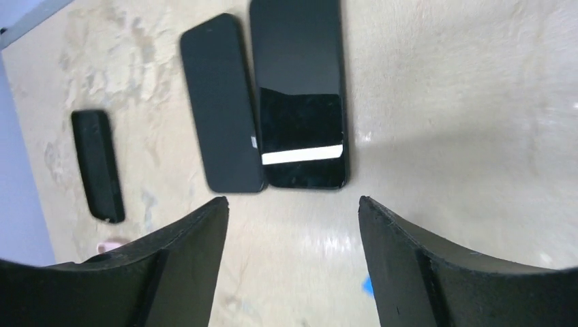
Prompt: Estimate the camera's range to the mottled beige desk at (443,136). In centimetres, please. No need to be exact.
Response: 18 centimetres.

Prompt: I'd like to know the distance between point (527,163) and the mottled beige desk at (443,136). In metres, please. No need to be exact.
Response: 0.04 metres.

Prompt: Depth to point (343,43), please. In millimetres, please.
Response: 198 millimetres.

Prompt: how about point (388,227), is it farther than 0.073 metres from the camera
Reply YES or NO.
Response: YES.

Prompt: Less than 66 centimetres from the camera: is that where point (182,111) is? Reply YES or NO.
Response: YES.

